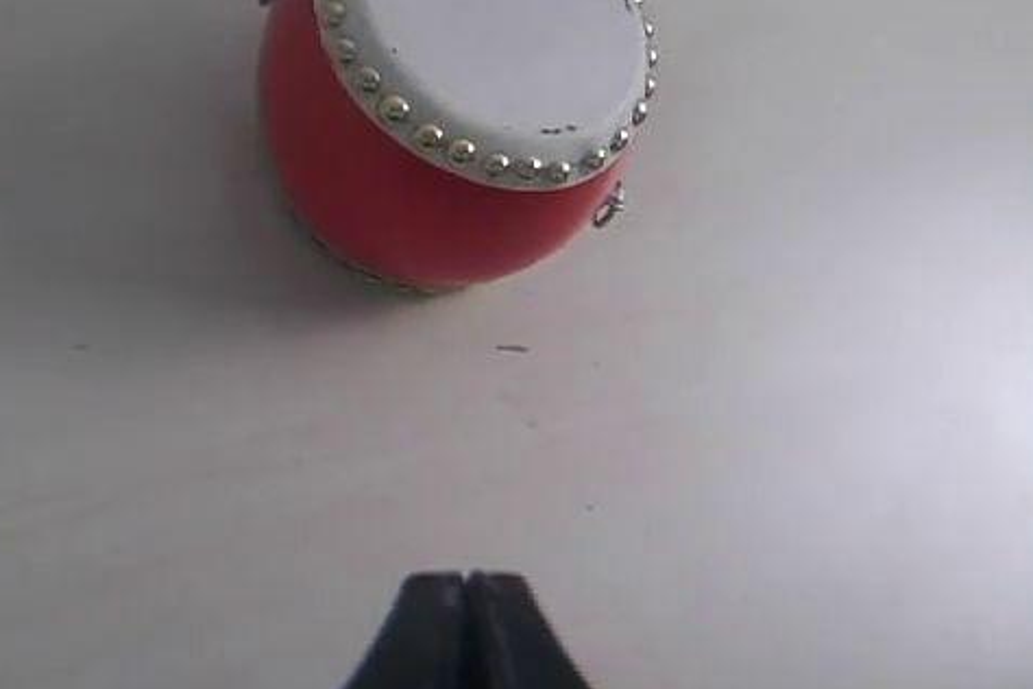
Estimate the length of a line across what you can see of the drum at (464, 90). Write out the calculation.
Physical size ≈ 13.5 cm
Endpoints: (260, 90), (652, 90)
Apparent size = 652 - 260 = 392 px
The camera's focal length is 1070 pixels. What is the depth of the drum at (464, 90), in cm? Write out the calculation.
Distance from the camera = focal length × physical size / apparent size = 1070 × 13.5 / 392 = 36.8 cm
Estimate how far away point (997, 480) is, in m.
0.504
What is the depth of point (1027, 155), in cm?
59.2
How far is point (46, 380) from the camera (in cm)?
36.4
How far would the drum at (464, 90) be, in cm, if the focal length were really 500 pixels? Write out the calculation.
Distance from the camera = focal length × physical size / apparent size = 500 × 13.5 / 392 = 17.2 cm
